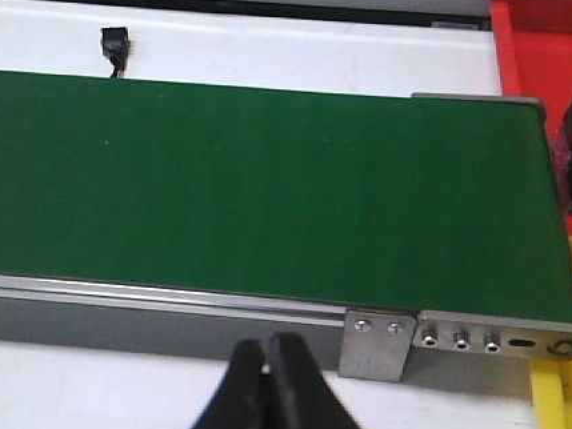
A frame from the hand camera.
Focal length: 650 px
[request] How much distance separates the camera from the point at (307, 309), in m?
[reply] roughly 0.312 m
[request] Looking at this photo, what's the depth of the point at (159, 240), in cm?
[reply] roughly 33.0 cm
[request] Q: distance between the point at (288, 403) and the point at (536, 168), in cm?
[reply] roughly 30.8 cm
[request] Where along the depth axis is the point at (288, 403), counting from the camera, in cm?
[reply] roughly 8.9 cm
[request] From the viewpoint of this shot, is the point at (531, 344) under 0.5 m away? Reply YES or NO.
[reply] YES
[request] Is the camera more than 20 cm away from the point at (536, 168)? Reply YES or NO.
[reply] YES
